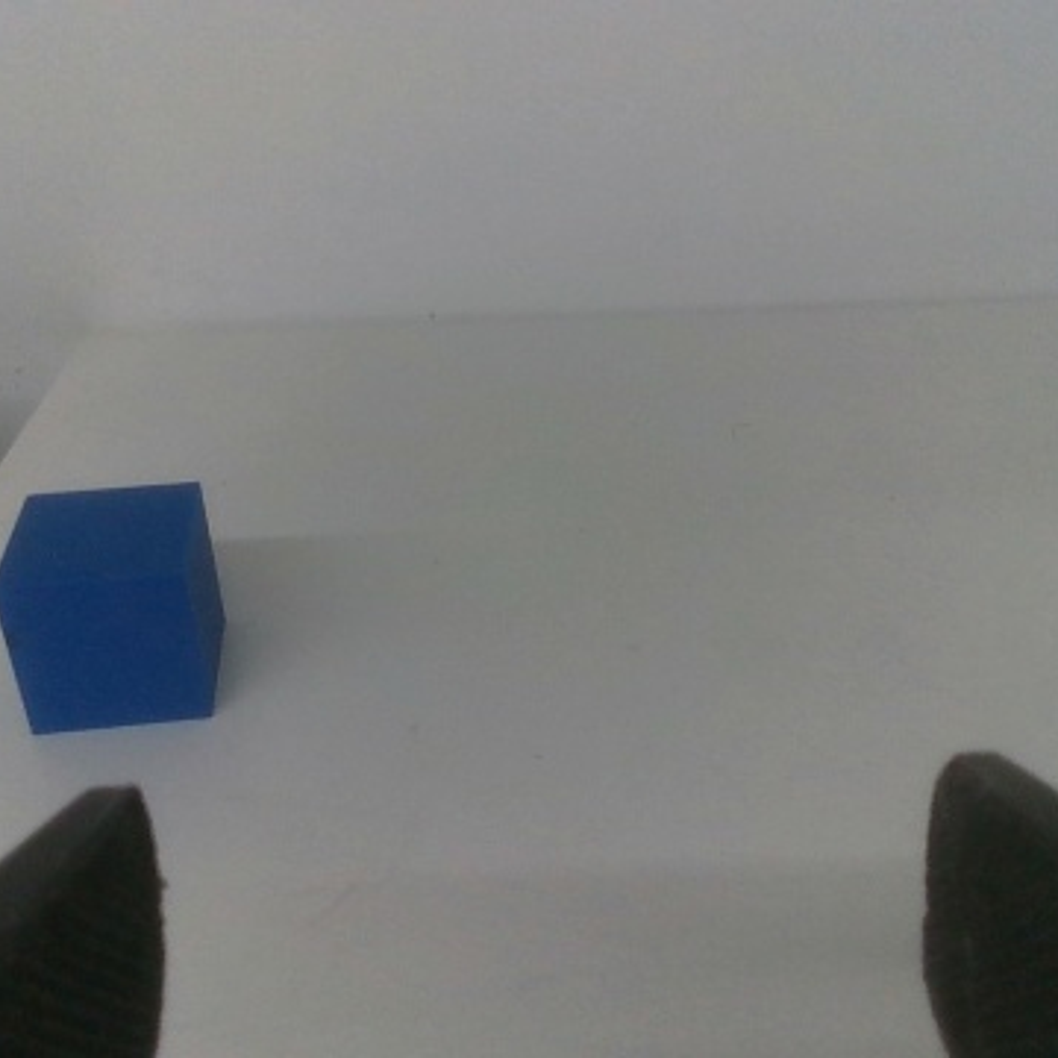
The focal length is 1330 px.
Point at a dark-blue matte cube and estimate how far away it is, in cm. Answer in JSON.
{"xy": [107, 586], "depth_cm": 36.1}
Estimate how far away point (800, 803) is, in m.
0.347
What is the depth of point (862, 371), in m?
0.569
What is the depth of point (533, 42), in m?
0.568
